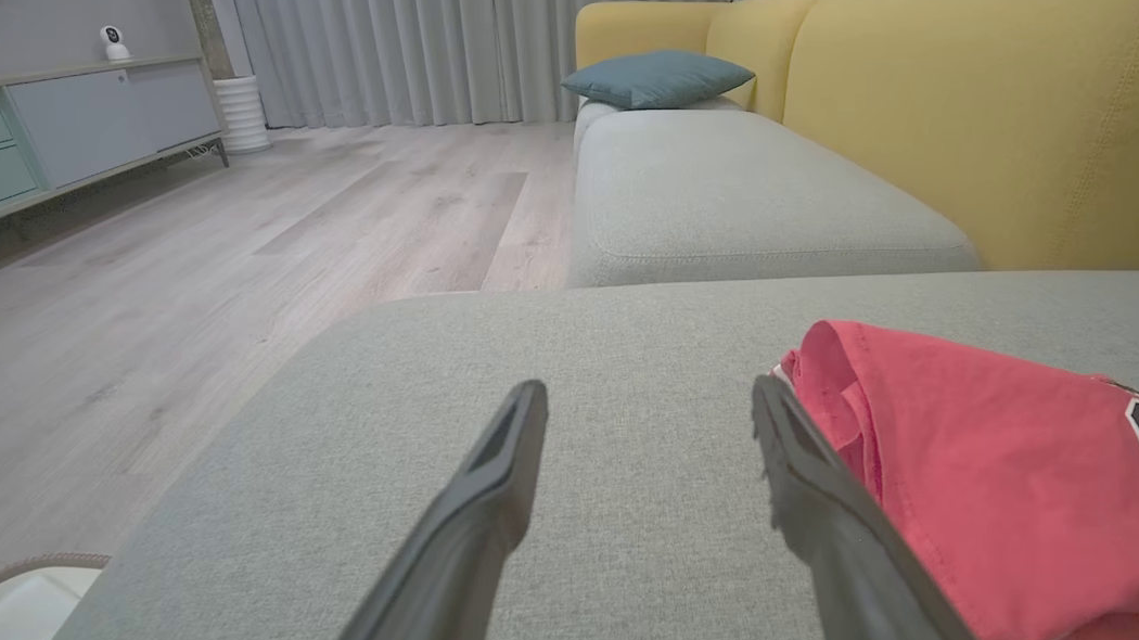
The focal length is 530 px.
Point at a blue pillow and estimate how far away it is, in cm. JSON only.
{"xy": [657, 78], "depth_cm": 162.2}
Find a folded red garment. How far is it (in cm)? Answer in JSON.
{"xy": [1037, 500], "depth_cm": 22.0}
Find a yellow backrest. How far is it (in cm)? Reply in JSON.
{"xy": [1037, 98], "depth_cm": 66.2}
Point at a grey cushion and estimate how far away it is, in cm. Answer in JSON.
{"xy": [625, 337], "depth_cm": 41.0}
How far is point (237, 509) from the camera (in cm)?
28.1
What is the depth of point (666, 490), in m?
0.276
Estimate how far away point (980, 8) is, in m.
0.785
